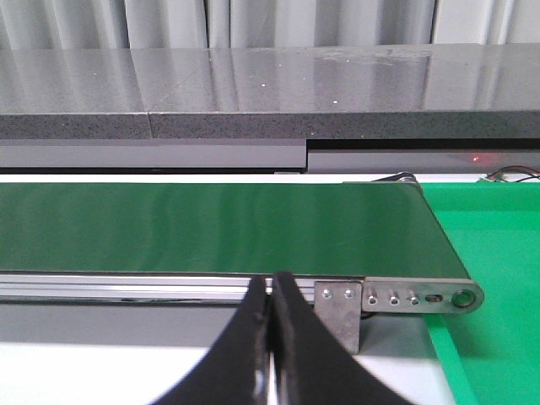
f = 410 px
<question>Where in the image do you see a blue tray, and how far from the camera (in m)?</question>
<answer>No blue tray in view.</answer>
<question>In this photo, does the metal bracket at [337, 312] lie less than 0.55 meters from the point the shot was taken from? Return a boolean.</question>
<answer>True</answer>
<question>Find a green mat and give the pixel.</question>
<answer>[489, 253]</answer>
